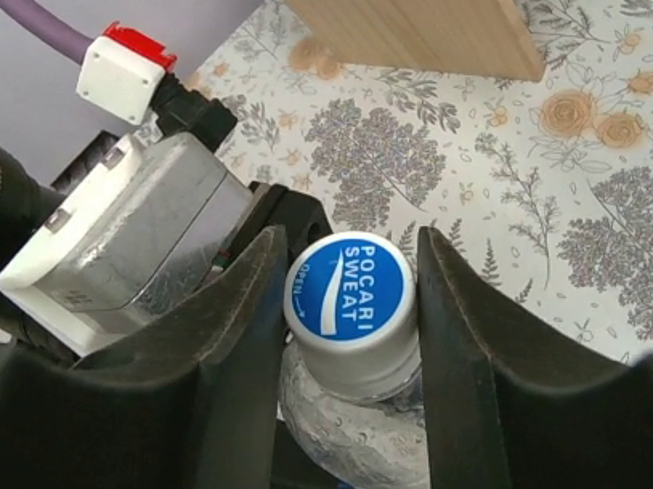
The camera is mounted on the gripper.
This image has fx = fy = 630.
<question>If the bottle at (x=350, y=371) and the small red cap at (x=125, y=36) were both pushed leftward across the camera's view, which of the bottle at (x=350, y=371) or the small red cap at (x=125, y=36) would be in the lead?</question>
<answer>the small red cap</answer>
<question>If you stood behind the camera looking the way it points, which hand would be on the side of the small red cap at (x=125, y=36): left or right?</question>
<answer>left</answer>
